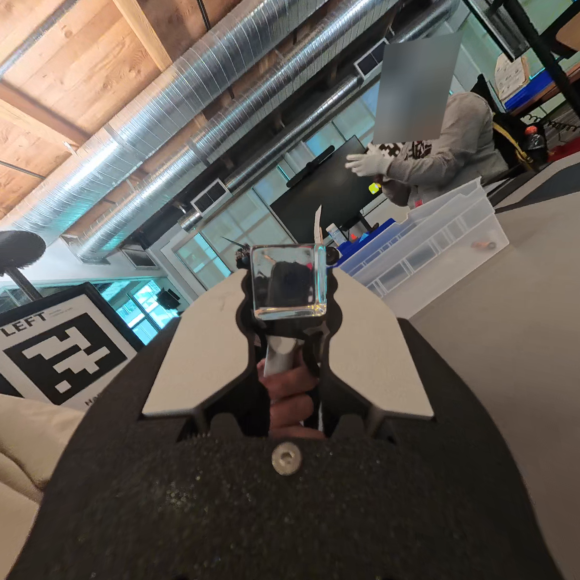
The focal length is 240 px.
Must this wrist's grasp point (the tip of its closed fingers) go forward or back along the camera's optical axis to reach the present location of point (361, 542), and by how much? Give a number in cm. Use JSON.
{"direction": "back", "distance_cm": 10.4}

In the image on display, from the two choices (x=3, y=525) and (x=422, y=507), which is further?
(x=3, y=525)

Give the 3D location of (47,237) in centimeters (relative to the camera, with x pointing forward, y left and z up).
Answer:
(272.0, 270.6, 58.9)

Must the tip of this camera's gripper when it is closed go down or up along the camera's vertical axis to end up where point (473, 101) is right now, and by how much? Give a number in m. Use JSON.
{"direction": "up", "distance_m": 0.727}

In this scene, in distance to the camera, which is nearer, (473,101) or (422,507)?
(422,507)

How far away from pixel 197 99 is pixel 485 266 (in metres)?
3.17

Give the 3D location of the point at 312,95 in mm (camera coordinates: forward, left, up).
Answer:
(4531, -413, 3620)

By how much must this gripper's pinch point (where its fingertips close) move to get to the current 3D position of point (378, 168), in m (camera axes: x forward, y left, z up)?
(0.932, -0.392, 0.529)

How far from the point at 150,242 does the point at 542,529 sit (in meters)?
5.63

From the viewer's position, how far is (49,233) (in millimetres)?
2684

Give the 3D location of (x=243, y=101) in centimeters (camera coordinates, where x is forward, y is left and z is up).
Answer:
(304.3, 57.6, 235.2)

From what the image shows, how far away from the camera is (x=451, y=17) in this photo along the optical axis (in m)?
4.46

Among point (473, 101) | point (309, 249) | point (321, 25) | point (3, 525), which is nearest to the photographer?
point (309, 249)

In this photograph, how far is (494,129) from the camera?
3.337ft

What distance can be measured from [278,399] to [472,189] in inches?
14.97

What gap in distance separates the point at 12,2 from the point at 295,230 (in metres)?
3.15

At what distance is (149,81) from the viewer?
8.818 feet

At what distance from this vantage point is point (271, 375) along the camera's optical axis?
209mm

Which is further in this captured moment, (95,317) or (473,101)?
(473,101)

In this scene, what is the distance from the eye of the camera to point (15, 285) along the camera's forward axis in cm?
238.4

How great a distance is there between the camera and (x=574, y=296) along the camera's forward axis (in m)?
0.20

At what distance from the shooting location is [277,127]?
4.52 meters

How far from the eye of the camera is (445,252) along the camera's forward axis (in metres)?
0.34

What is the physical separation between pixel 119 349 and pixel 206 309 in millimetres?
659

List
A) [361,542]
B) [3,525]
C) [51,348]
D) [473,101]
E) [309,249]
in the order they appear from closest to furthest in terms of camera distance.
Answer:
1. [361,542]
2. [309,249]
3. [3,525]
4. [51,348]
5. [473,101]

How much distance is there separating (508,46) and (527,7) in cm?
683.6

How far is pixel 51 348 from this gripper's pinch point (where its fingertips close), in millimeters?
653
